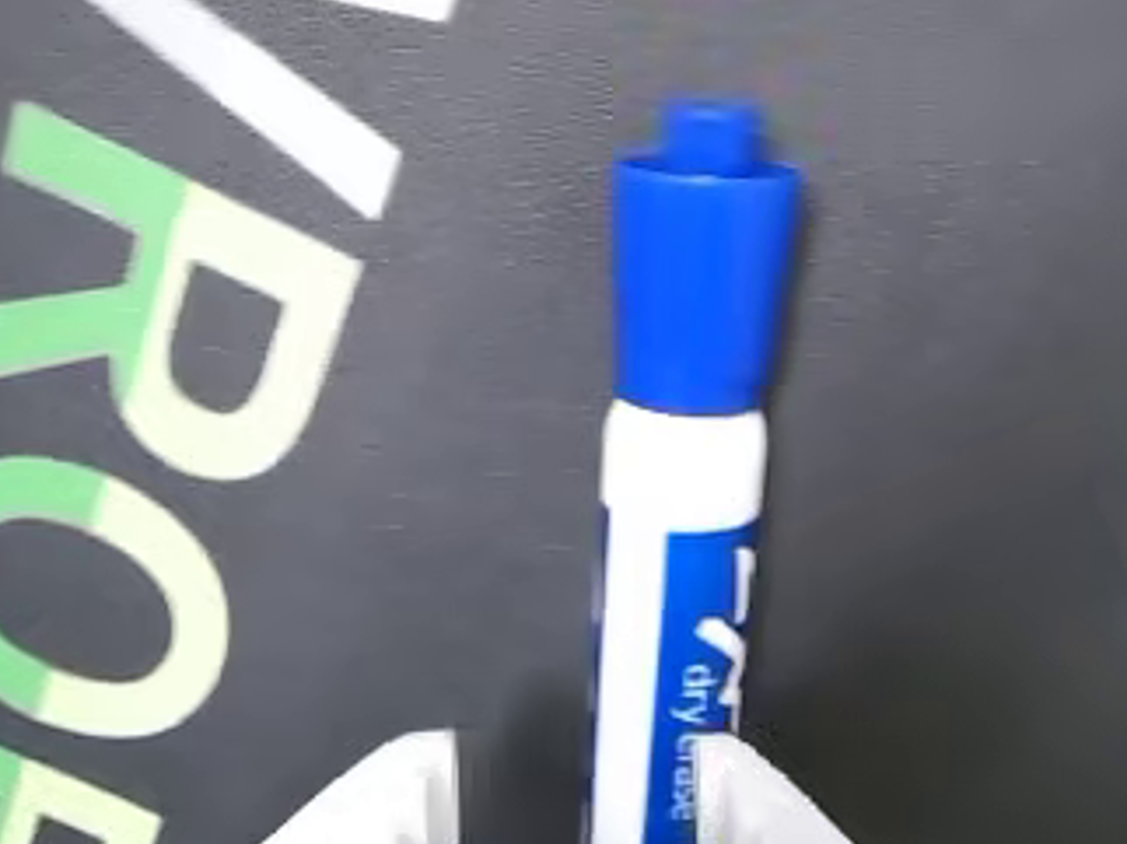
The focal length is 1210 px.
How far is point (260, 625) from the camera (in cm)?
15.2
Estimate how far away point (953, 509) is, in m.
0.139
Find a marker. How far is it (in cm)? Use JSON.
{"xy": [701, 204], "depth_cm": 11.4}
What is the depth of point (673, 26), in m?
0.121
